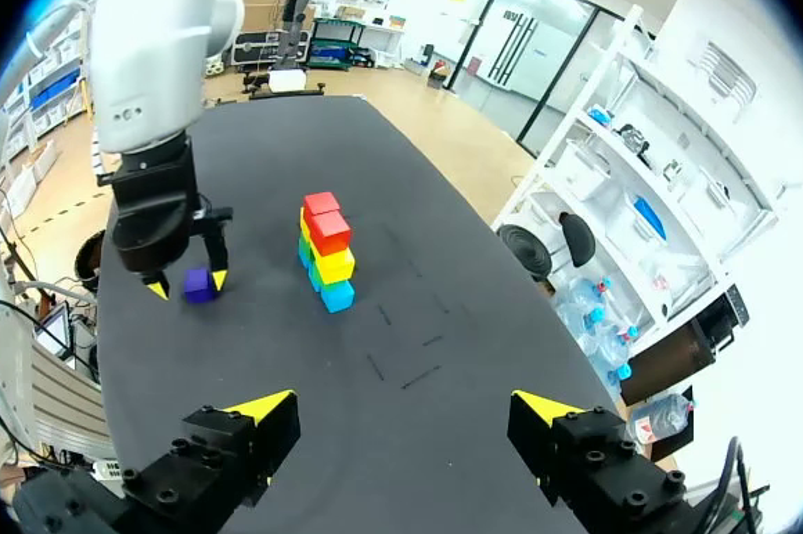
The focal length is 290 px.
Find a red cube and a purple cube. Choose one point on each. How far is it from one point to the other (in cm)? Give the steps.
Red cube: pixel (330, 233), depth ≈ 26.1 cm
Purple cube: pixel (201, 289), depth ≈ 26.8 cm
Offset across the image ≈ 17.1 cm
Depth offset = 26.8 - 26.1 = 0.7 cm
Straight-line distance = √(offset across the image² + depth offset²) = √(17.1² + 0.7²) = 17.1 cm
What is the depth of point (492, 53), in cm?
274.6
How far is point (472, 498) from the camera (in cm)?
27.0
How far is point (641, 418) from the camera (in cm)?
125.4
